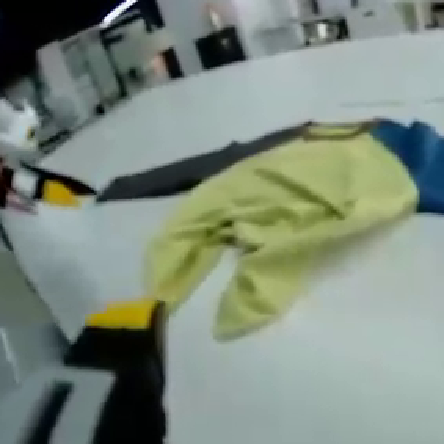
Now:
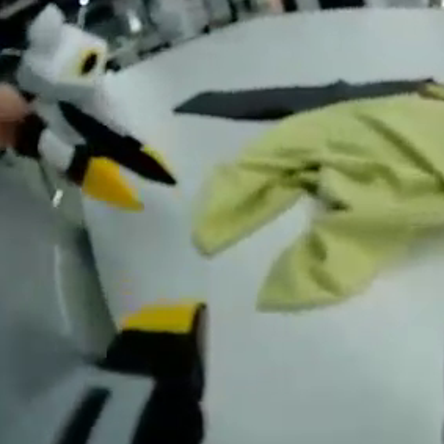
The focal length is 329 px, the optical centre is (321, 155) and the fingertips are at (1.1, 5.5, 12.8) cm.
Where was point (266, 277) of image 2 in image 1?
[215, 316]
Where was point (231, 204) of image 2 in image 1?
[171, 271]
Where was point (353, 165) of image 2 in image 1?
[258, 213]
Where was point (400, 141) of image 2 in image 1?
[292, 184]
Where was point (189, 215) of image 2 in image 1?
[140, 290]
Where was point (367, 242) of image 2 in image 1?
[284, 269]
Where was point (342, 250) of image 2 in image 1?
[266, 280]
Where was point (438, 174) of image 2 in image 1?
[326, 202]
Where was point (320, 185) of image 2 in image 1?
[237, 237]
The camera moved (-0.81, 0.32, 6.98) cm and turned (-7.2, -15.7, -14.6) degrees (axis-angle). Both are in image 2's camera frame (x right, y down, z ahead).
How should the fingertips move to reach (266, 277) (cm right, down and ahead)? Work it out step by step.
Match in image 1: (215, 316)
Lens distortion: too large to triangulate
Depth ≈ 22.9 cm
Right of the camera ≈ -4.1 cm
Down from the camera ≈ 9.0 cm
From the fingertips = (right, down, depth) − fingertips = (-4.1, 9.0, 22.9) − (1.1, 5.5, 12.8) = (-5.2, 3.5, 10.1) cm
Between the fingers? no
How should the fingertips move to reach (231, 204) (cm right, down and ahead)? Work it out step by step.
Match in image 1: (171, 271)
Lens distortion: too large to triangulate
Depth ≈ 28.5 cm
Right of the camera ≈ -8.1 cm
Down from the camera ≈ 4.4 cm
From the fingertips = (right, down, depth) − fingertips = (-8.1, 4.4, 28.5) − (1.1, 5.5, 12.8) = (-9.2, -1.1, 15.7) cm
Between the fingers? no
